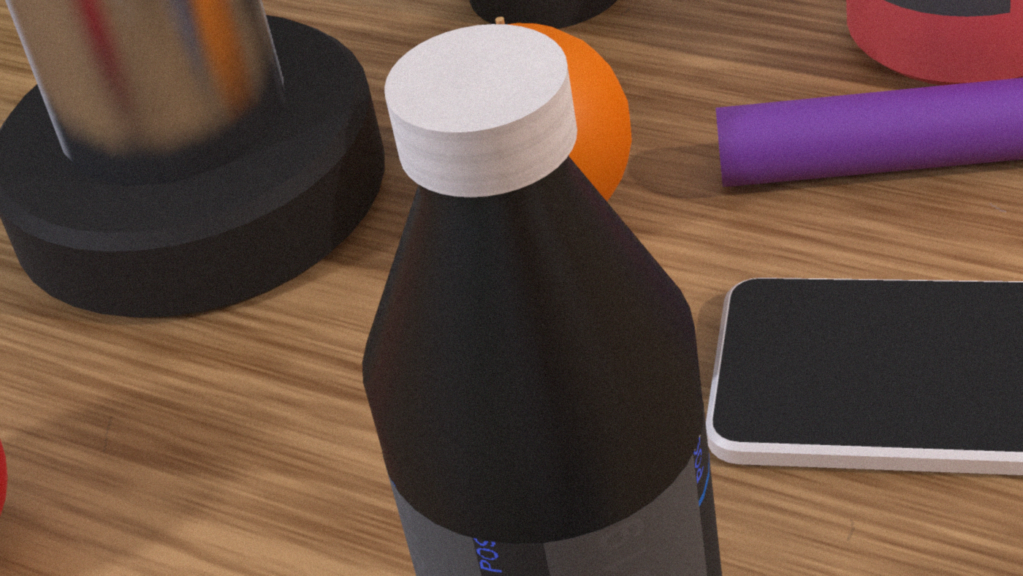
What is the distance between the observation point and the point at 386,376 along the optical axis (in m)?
0.322

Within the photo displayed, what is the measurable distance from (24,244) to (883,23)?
0.933ft

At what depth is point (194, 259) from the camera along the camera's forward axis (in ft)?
1.812

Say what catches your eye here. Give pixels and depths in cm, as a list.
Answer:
- bottle [529,338]: 30.5 cm

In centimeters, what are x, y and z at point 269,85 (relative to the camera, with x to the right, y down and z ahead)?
(-7.6, -6.4, 57.6)

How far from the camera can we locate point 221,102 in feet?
1.827

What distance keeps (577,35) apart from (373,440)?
20.4cm

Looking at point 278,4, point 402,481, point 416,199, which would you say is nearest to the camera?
point 416,199

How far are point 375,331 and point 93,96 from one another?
24.7 centimetres

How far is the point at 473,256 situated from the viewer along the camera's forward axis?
30.2 cm

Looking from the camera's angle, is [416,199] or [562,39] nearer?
[416,199]

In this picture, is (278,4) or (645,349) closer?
(645,349)

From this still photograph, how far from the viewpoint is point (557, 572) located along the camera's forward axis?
1.082ft

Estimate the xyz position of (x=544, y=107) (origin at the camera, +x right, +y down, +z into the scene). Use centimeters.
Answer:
(0.5, -2.8, 28.7)

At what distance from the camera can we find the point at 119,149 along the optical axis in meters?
0.558

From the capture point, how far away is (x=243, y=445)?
0.524 m

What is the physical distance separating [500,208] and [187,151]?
0.282 m

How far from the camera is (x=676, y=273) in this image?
552 millimetres
